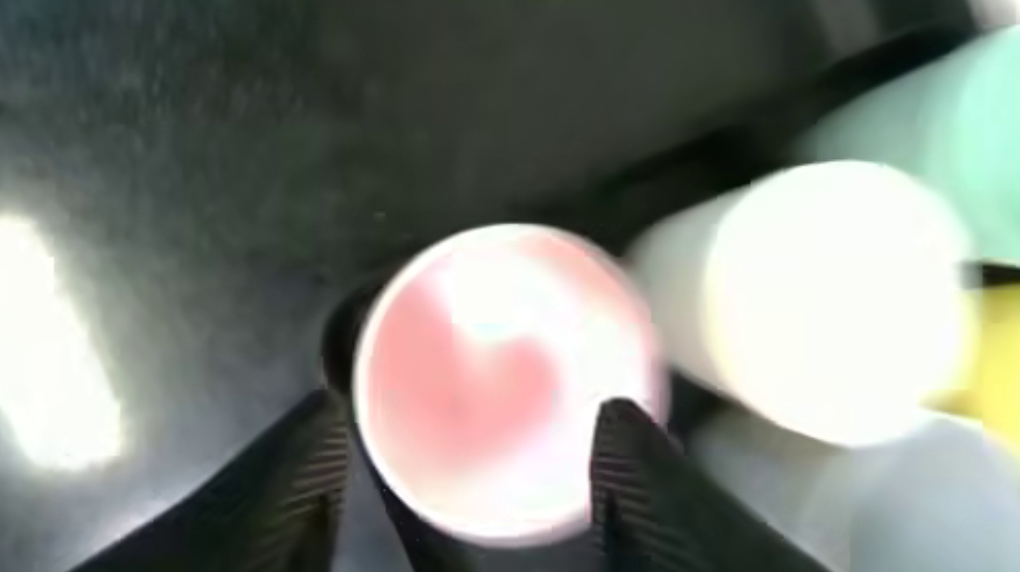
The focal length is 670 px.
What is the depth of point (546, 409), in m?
0.182
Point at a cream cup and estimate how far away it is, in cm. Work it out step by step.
Position in the image: (815, 297)
Endpoints: (767, 177), (879, 443)
Size in pixels = √((879 - 767)² + (443 - 177)²) = 289 px
Real size ≈ 8.6 cm
Distance from the camera = focal length × real size / size in pixels = 670 × 8.6 / 289 = 19.9 cm
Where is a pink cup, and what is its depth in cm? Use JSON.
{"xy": [504, 380], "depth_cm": 18.2}
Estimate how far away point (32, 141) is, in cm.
22.7
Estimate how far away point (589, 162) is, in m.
0.274
